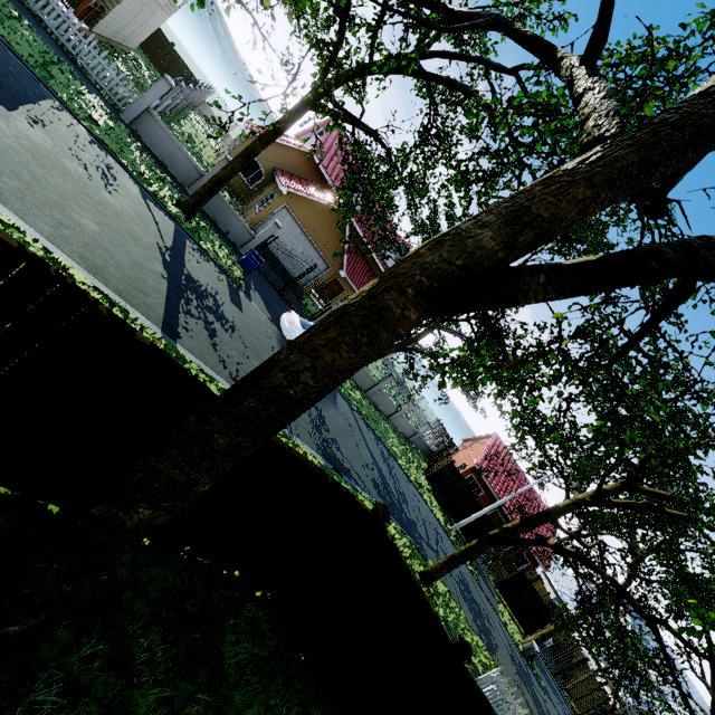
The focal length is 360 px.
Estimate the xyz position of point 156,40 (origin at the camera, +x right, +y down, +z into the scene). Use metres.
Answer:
(-14.88, -23.51, 26.53)

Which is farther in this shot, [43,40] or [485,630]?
[485,630]

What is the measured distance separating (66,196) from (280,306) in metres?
11.3

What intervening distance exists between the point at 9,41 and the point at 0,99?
3894 mm

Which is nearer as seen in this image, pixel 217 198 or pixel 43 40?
pixel 43 40

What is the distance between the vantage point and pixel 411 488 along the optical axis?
22.0 meters

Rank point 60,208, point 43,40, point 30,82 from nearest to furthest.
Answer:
1. point 60,208
2. point 30,82
3. point 43,40

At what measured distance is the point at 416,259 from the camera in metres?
2.38

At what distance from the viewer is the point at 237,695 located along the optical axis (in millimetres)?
4785

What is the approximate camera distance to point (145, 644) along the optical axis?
3998 mm

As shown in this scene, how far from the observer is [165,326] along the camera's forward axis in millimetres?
8695

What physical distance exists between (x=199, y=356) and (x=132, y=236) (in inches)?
154

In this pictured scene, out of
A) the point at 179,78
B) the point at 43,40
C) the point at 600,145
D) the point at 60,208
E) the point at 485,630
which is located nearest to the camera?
the point at 600,145

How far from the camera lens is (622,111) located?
224 inches

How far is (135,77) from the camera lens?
63.8 feet

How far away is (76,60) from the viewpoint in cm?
1324

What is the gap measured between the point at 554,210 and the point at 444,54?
520 inches

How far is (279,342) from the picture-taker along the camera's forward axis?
15.8 metres

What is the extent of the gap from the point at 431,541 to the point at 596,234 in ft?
52.7

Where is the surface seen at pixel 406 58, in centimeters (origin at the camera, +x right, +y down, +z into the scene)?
(117, -719, 860)

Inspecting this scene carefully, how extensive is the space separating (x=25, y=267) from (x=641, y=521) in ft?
59.7

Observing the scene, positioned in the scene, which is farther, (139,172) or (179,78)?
(179,78)

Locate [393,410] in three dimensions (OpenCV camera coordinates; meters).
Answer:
(2.89, 4.23, 28.47)
